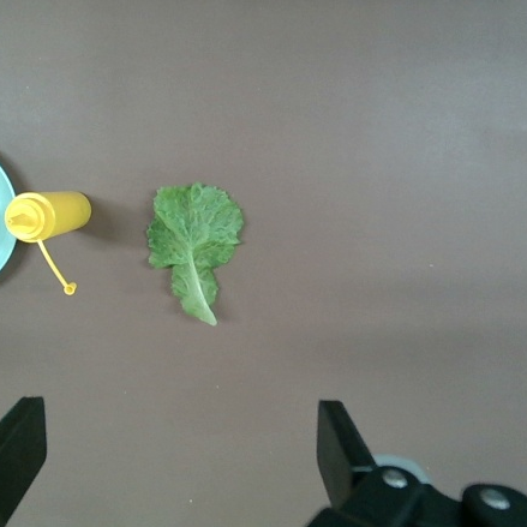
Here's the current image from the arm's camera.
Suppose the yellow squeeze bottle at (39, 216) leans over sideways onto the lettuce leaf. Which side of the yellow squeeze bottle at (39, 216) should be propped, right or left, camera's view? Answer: right
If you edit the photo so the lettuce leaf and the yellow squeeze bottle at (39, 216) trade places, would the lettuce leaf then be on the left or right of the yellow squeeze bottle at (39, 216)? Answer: left
